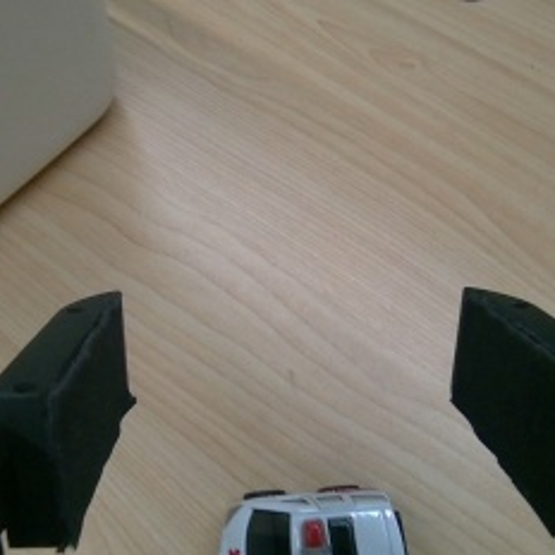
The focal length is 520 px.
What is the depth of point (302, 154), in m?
0.27
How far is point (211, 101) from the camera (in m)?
0.29
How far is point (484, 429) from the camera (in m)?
0.09
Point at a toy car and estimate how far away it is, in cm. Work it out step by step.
Location: (328, 532)
Endpoints: (223, 529), (400, 529)
Span in pixels = 400 - 223 = 177 px
Real span ~ 5.9 cm
Distance = focal length * real span / span in pixels = 520 * 5.9 / 177 = 17.3 cm
